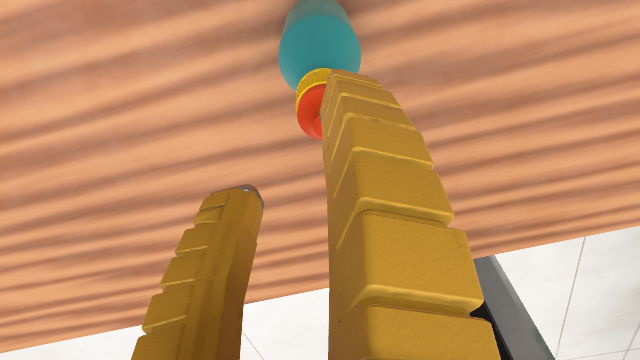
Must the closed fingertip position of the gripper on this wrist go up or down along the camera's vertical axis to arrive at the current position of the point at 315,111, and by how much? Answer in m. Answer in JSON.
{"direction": "up", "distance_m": 0.032}

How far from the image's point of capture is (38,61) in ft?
1.020

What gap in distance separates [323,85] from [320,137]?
0.079ft

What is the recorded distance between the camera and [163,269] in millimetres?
479

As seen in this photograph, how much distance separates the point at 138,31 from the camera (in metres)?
0.299

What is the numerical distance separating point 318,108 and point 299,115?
11 millimetres

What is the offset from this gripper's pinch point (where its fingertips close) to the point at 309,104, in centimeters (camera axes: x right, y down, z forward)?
(-0.4, -3.6, 1.2)

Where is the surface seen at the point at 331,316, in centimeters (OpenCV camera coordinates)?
(0.2, 2.5, 6.2)

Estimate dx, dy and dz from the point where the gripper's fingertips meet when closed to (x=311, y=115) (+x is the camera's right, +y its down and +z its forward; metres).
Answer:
(-0.004, -0.031, 0.011)

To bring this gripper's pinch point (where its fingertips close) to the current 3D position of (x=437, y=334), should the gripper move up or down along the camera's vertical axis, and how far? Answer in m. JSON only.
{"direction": "down", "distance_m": 0.016}

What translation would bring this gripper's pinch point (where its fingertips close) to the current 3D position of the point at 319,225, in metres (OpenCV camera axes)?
(0.000, 0.056, 0.297)

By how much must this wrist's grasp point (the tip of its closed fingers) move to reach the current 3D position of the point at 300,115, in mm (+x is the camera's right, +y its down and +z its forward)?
(-9, -32, 16)

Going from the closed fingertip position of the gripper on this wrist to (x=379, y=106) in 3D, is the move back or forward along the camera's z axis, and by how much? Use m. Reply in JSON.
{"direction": "back", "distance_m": 0.057}

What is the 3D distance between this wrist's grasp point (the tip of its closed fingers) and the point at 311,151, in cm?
23.6

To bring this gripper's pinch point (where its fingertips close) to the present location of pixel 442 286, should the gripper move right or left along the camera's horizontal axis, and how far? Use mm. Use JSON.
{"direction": "right", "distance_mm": 16}

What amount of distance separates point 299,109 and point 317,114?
1.2cm

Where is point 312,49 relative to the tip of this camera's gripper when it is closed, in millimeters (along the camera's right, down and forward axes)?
(-4, -75, 51)

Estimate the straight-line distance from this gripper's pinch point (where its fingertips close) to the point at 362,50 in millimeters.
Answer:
214

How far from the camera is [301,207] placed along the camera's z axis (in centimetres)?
42.0

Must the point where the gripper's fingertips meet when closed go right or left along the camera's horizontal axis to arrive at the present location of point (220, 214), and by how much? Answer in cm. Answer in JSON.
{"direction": "left", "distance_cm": 3.7}
